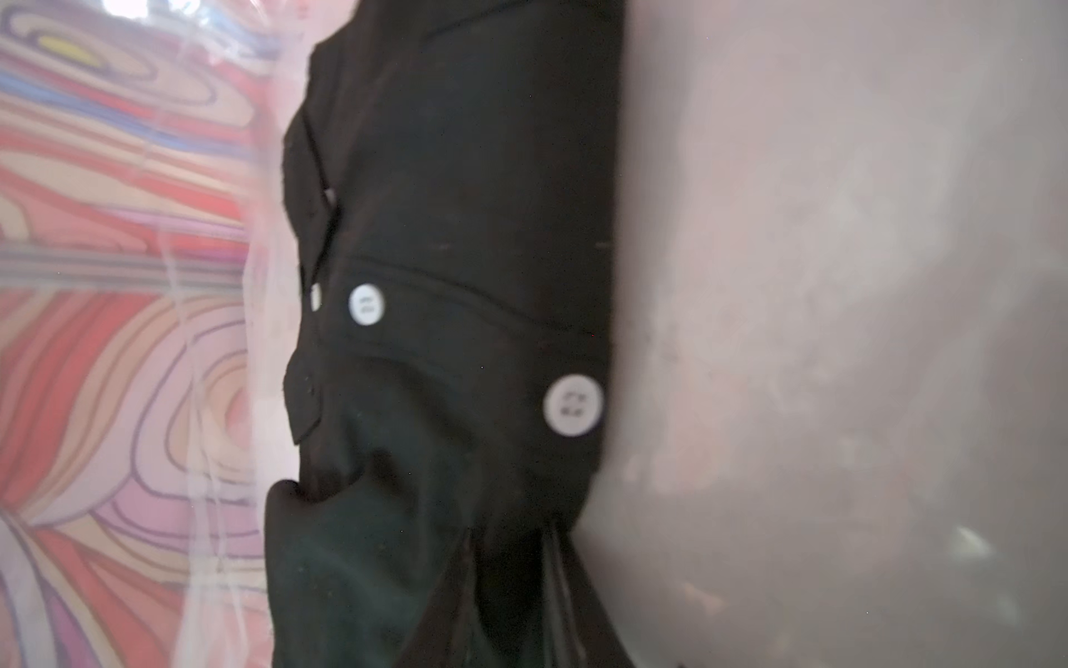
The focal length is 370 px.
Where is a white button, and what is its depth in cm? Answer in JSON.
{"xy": [573, 407], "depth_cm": 8.0}
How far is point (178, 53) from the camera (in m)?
0.297
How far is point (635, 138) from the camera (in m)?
0.076
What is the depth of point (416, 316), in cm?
9.6
